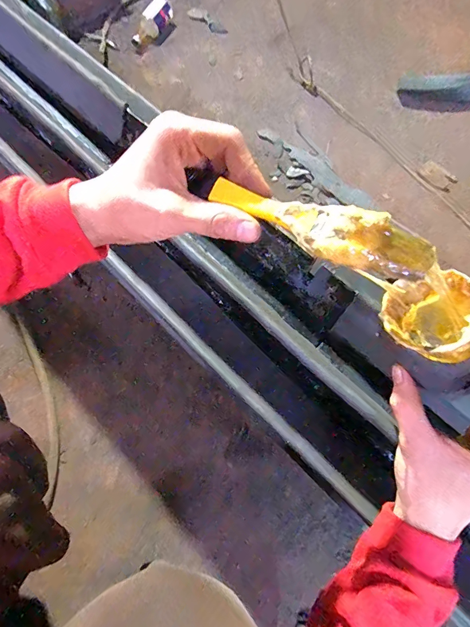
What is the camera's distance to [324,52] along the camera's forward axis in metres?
0.993

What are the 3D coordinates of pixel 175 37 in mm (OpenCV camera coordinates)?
(-179, -823, 1097)

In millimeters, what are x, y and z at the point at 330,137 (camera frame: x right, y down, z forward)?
(238, -439, 919)

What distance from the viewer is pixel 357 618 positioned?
0.898 feet

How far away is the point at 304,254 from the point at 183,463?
0.414 metres

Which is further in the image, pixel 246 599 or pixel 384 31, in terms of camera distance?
pixel 384 31

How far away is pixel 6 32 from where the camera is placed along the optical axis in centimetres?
74.0

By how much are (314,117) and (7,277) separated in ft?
2.967

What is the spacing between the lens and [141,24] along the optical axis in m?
1.033

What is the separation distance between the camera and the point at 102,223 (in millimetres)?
247

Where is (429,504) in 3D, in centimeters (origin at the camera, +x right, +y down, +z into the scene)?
(13.5, 13.3, 25.5)

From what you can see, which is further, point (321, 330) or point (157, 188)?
point (321, 330)

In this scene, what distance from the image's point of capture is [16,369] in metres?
0.655

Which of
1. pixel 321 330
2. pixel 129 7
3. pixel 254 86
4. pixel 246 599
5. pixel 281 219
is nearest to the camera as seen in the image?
pixel 281 219

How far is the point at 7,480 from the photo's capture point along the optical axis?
26.8 centimetres

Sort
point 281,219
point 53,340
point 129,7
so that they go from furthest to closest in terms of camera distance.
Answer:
point 129,7
point 53,340
point 281,219

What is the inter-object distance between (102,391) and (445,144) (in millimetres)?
985

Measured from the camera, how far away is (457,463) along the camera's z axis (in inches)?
9.71

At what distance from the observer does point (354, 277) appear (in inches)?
14.62

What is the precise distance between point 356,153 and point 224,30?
58.7cm

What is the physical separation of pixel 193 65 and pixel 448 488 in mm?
1178

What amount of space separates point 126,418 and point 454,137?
39.90 inches

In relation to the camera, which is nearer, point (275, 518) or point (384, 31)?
point (275, 518)
